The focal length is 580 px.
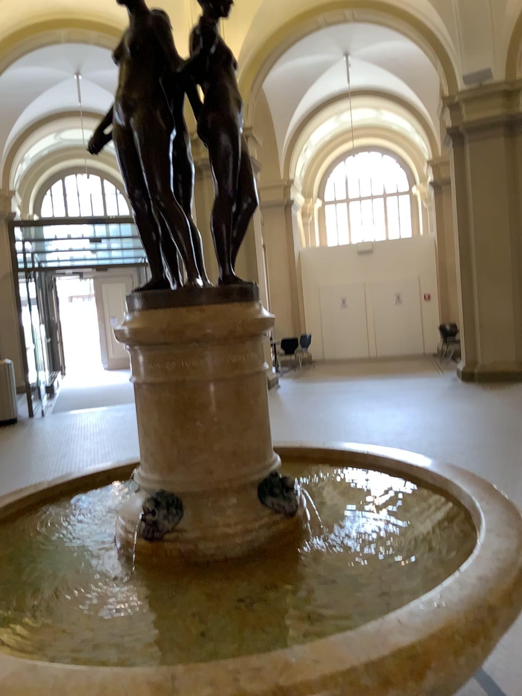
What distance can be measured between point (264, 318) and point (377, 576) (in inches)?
33.6

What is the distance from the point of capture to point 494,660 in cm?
220

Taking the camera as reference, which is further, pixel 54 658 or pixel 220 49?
pixel 220 49

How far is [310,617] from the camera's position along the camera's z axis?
154cm

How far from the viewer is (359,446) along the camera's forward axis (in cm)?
264

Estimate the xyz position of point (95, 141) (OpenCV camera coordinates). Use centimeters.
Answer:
(-57, -70, 198)

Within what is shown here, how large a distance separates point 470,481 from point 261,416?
0.77 meters

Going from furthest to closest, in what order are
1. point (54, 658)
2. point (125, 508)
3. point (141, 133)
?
1. point (125, 508)
2. point (141, 133)
3. point (54, 658)

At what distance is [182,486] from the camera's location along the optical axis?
1765 mm

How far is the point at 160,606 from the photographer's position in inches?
61.9

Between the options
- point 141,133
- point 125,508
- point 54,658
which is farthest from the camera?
point 125,508

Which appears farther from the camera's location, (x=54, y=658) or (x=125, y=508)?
(x=125, y=508)

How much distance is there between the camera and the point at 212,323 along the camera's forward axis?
171 cm

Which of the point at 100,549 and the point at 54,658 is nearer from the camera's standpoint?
the point at 54,658

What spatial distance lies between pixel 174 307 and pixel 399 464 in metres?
1.26

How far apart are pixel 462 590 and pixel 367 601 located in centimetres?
34

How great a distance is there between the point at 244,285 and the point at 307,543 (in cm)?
87

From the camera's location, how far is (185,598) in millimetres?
1638

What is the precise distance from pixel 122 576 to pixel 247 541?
38 centimetres

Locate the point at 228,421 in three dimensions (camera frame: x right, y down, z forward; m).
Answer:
(-0.10, 0.23, 1.77)

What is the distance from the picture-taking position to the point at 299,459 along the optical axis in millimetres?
2627

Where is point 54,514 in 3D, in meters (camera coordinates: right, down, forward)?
(-0.82, 0.66, 2.27)

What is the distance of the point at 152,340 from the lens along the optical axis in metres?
1.72
